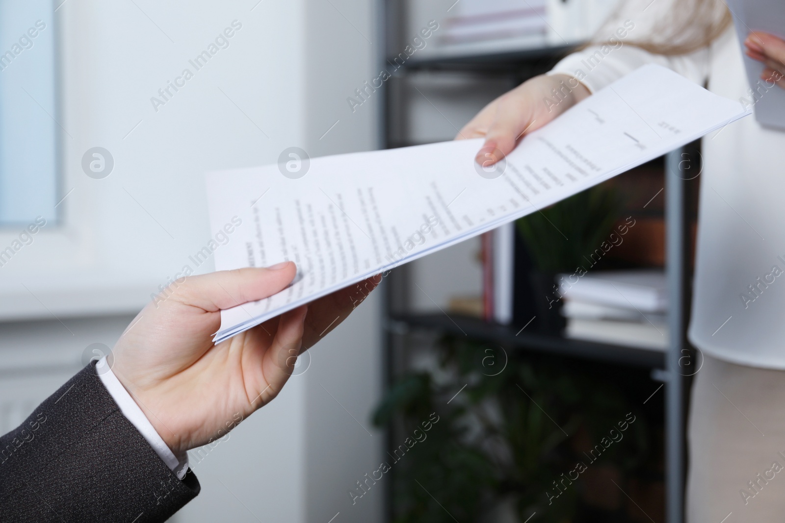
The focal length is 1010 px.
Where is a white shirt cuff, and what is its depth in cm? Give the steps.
Position in the image: (140, 419)
Edges: (96, 364), (184, 477)
Span in the image = √((184 − 96)² + (477 − 364)²) = 143 px
Real span ≈ 7.5 cm
Distance from the camera = focal length × real span ÷ span in the image = 1010 × 7.5 ÷ 143 = 53.0 cm
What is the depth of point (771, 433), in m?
0.538
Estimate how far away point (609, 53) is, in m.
0.576
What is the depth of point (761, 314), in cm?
53.9
